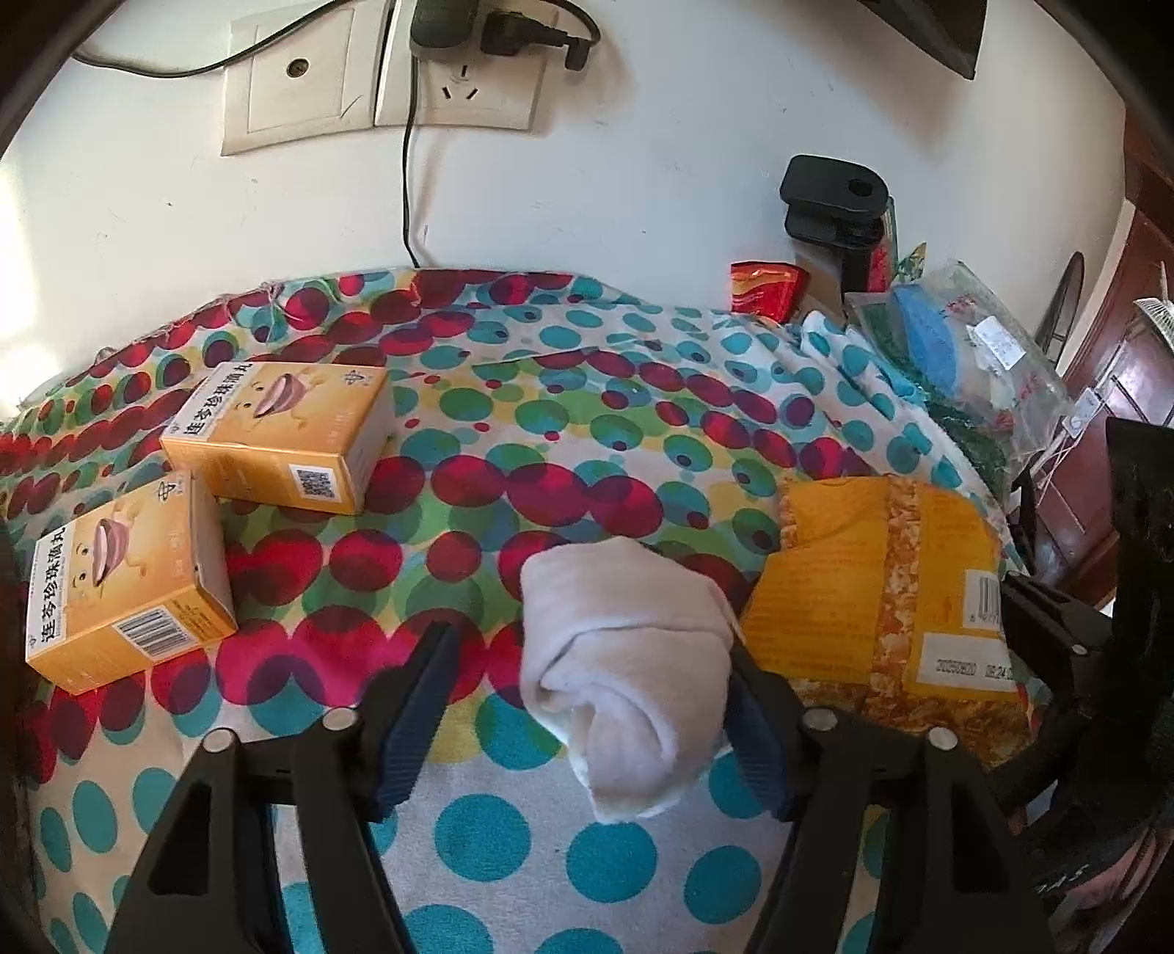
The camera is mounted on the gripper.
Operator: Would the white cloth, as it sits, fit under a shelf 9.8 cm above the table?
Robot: yes
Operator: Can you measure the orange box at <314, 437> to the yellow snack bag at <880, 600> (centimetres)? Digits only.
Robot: 17.8
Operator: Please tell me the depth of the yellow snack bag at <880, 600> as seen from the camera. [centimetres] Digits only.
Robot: 10.6
